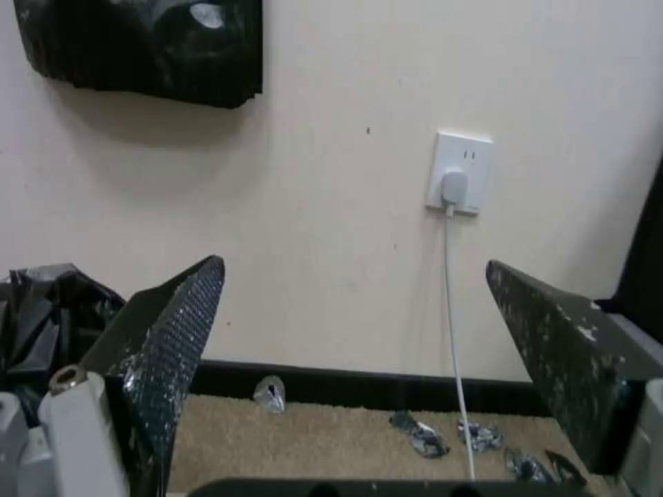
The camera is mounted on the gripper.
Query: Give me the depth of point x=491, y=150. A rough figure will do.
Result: around 49 cm
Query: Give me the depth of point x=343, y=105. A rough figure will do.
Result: around 47 cm
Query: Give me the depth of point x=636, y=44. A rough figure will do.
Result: around 45 cm
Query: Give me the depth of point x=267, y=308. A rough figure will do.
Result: around 56 cm
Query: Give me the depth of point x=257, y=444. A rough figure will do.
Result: around 54 cm
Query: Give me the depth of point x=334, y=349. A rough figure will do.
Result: around 59 cm
